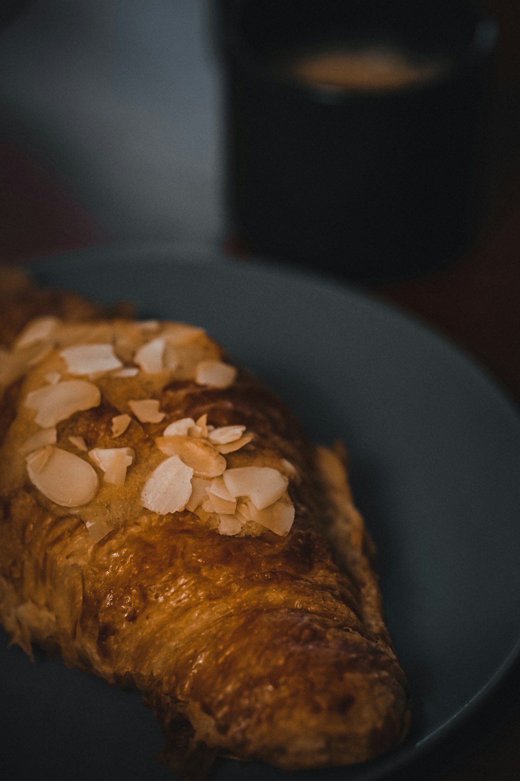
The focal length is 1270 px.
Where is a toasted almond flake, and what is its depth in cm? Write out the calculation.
Location: (61, 400)
Opposite edges: (29, 409), (98, 390)
Size in the image = √((98 − 29)² + (409 − 390)²) = 72 px
Actual size ≈ 1.7 cm
Distance = focal length × actual size ÷ size in the image = 1270 × 1.7 ÷ 72 = 30.0 cm
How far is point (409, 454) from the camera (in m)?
0.341
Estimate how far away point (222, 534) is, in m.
0.280
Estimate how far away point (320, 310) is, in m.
0.383
